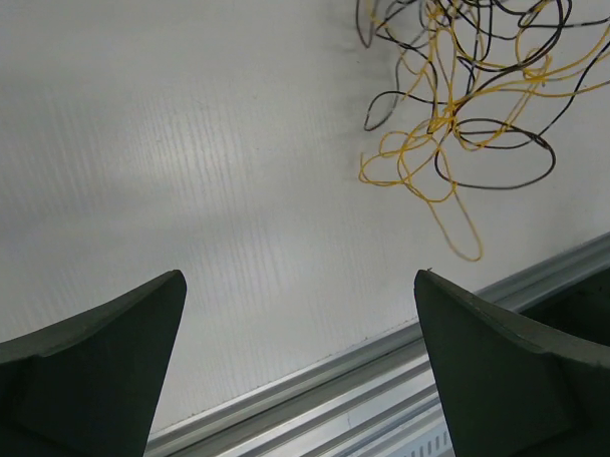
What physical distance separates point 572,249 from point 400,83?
1.054ft

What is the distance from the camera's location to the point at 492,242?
0.395 m

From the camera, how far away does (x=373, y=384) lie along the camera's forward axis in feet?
1.152

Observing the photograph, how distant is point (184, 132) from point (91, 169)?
57 mm

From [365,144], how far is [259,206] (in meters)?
0.098

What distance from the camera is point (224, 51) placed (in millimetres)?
242

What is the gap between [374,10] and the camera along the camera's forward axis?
28.6 centimetres

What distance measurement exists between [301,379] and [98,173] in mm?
214

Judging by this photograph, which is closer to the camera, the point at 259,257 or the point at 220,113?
the point at 220,113

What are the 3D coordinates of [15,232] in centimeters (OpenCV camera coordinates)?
(-15.8, 0.2, 20.8)

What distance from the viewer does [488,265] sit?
1.308ft

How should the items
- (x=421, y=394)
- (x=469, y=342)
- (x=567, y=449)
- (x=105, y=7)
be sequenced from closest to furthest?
(x=567, y=449), (x=469, y=342), (x=105, y=7), (x=421, y=394)

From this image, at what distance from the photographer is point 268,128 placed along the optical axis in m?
0.265

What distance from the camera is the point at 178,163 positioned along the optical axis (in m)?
0.241

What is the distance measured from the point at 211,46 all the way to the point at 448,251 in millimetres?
266

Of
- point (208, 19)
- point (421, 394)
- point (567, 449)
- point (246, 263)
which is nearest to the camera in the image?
point (567, 449)

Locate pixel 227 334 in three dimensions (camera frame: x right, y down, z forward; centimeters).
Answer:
(-5.7, 7.6, 27.7)

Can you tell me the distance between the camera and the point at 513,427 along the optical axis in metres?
0.080

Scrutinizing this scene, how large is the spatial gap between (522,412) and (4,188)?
0.245 metres

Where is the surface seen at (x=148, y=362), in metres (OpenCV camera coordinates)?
(-0.047, 0.040, 0.114)

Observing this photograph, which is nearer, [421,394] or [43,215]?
[43,215]

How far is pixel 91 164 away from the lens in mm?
219

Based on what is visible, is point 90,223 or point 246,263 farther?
point 246,263
